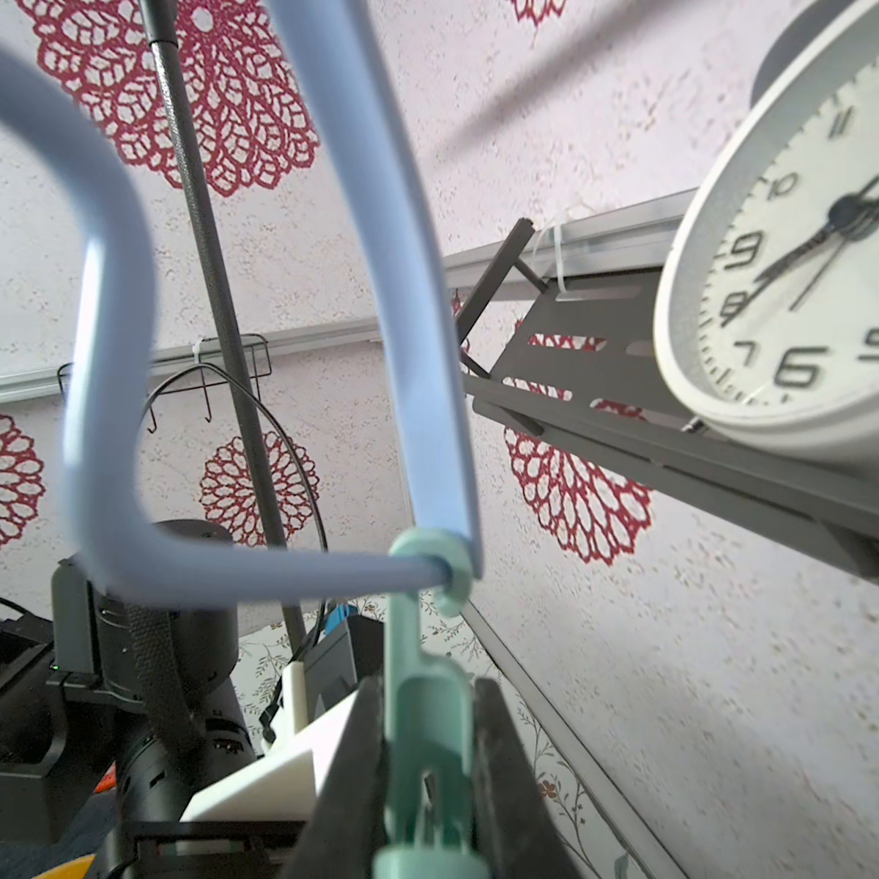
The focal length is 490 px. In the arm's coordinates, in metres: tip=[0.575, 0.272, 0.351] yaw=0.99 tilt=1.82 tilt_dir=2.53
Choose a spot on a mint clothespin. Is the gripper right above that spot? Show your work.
Mint clothespin: pixel (428, 729)
Spot straight below the gripper: (431, 710)
Gap right in the picture ≈ 0.001 m
Gap up in the picture ≈ -0.016 m
Picture right, in the arm's axes = (cos(yaw), sin(yaw)) = (cos(0.99), sin(0.99)) = (0.549, 0.836)
Picture up, in the arm's axes = (-sin(yaw), cos(yaw)) = (-0.836, 0.549)
Move = gap right × picture right + gap up × picture up = 0.001 × (0.549, 0.836) + (-0.016) × (-0.836, 0.549) = (0.014, -0.008) m
Goal = tip + move = (0.575, 0.272) + (0.014, -0.008) = (0.589, 0.264) m
Distance to move = √(0.014² + (-0.008)²) = 0.016 m
Lined up (within 0.02 m)? 0.016 < 0.02, so yes
